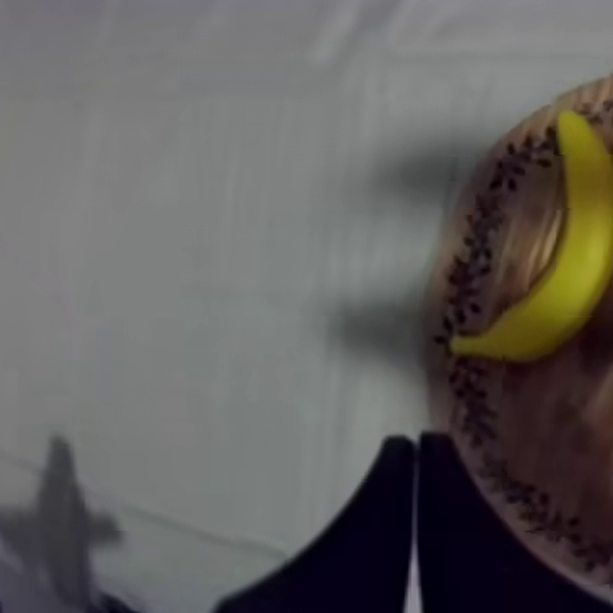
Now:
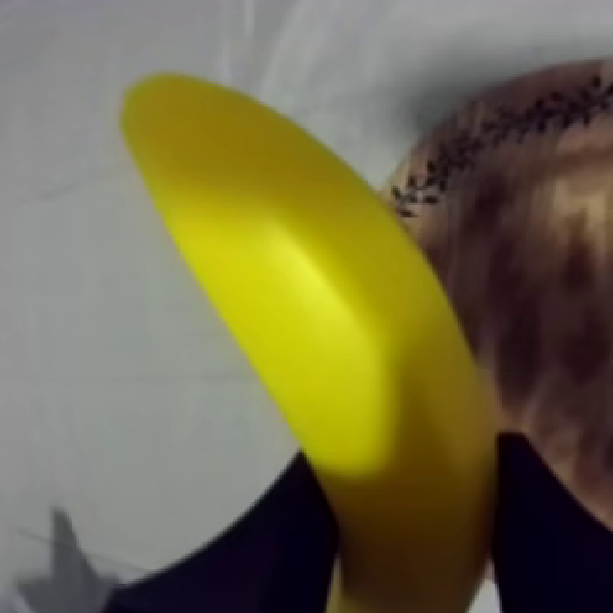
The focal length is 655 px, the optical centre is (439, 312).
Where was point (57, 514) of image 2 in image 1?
[57, 444]
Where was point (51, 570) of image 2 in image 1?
[37, 503]
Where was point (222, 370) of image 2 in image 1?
[288, 306]
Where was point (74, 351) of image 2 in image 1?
[120, 271]
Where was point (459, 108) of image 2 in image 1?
[582, 87]
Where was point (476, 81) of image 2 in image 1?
[601, 66]
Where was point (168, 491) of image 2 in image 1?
[196, 428]
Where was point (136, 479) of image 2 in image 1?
[162, 413]
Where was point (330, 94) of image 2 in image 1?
[456, 54]
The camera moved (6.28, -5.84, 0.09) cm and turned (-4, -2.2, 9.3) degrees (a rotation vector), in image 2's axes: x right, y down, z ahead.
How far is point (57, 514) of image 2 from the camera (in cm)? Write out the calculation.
Match in image 1: (57, 444)
Lens distortion: too large to triangulate
Depth by eye ≈ 52.0 cm
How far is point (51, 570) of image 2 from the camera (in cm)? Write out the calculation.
Match in image 1: (37, 503)
Lens distortion: too large to triangulate
Depth by eye ≈ 53.9 cm
